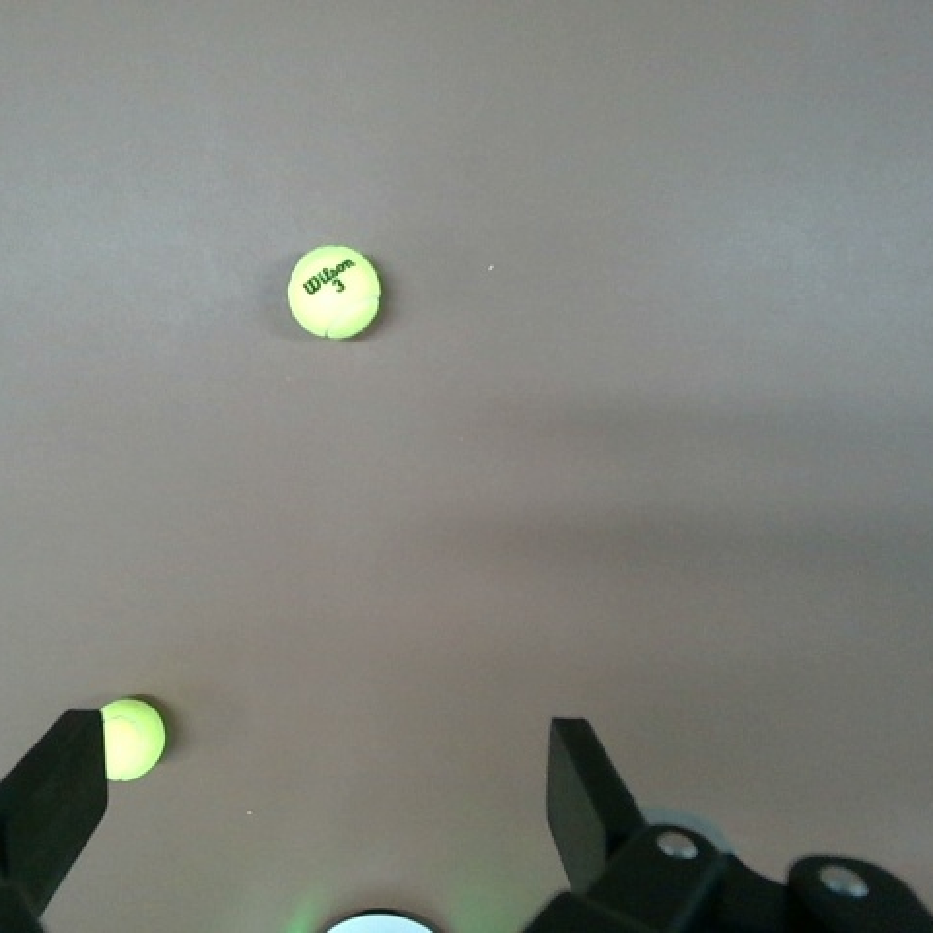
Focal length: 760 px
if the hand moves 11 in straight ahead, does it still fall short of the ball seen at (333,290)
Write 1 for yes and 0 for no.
1
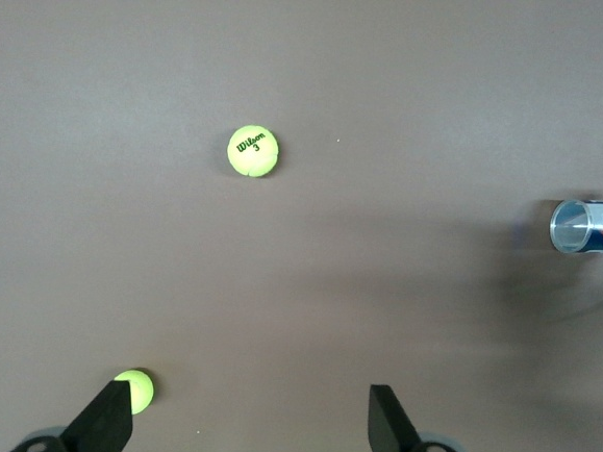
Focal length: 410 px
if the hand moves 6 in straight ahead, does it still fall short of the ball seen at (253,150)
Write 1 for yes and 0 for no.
1
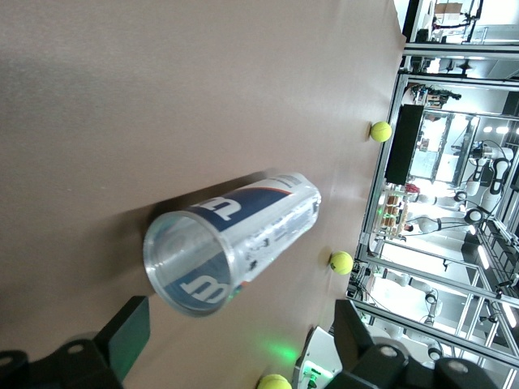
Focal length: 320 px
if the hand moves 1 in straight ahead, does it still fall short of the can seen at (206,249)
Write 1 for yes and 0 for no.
1
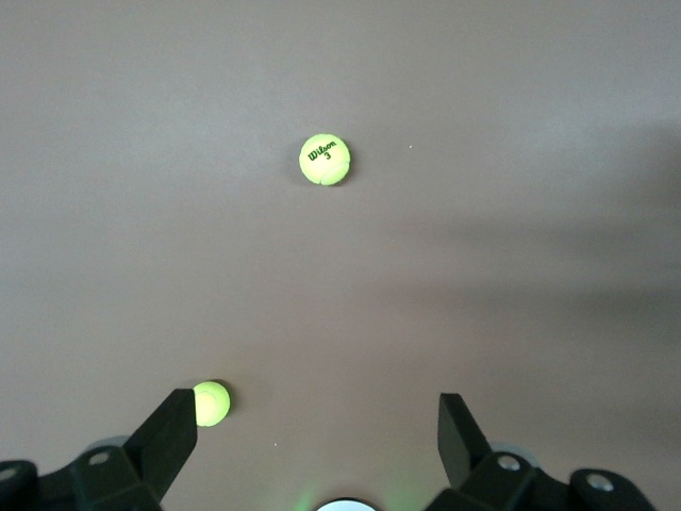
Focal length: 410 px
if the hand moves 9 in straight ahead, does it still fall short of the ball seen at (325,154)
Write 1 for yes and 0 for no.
1
